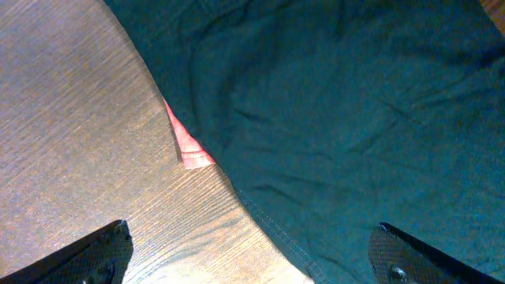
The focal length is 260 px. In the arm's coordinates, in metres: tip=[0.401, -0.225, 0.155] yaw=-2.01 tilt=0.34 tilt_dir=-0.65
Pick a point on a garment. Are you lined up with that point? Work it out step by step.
Garment: at (335, 95)
Where the gripper would land: (238, 163)
Error right in the image ≈ 0.087 m
Error up in the image ≈ 0.063 m
Image right, in the arm's axes = (cos(yaw), sin(yaw)) = (cos(-2.01), sin(-2.01)) = (-0.425, -0.905)
Image up, in the arm's axes = (-sin(yaw), cos(yaw)) = (0.905, -0.425)
Move = error right × image right + error up × image up = 0.087 × (-0.425, -0.905) + 0.063 × (0.905, -0.425) = (0.020, -0.106) m
Target = tip + move = (0.401, -0.225) + (0.020, -0.106) = (0.421, -0.331) m
Distance to move = √(0.020² + (-0.106)²) = 0.108 m
Lined up (within 0.02 m)? 0.108 ≥ 0.02, so no
